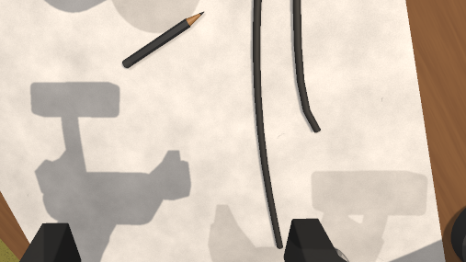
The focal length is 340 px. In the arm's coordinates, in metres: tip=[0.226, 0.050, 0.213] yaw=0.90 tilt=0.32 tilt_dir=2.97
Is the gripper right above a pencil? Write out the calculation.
Pencil: at (160, 40)
Spot straight below the gripper: (220, 111)
Offset right in the picture: about -0.052 m
Offset up in the picture: about 0.064 m
Picture right, in the arm's axes = (cos(yaw), sin(yaw)) = (cos(0.90), sin(0.90)) = (0.622, 0.783)
Picture up, in the arm's axes = (-sin(yaw), cos(yaw)) = (-0.783, 0.622)
Move = offset right * picture right + offset up * picture up = -0.052 * (0.622, 0.783) + 0.064 * (-0.783, 0.622) = (-0.082, -0.001) m
New position = tip + move = (0.226, 0.050) + (-0.082, -0.001) = (0.144, 0.049) m
Distance to move = sqrt((-0.082)^2 + (-0.001)^2) = 0.082 m
Lined up (within 0.02 m)? 0.082 >= 0.02, so no
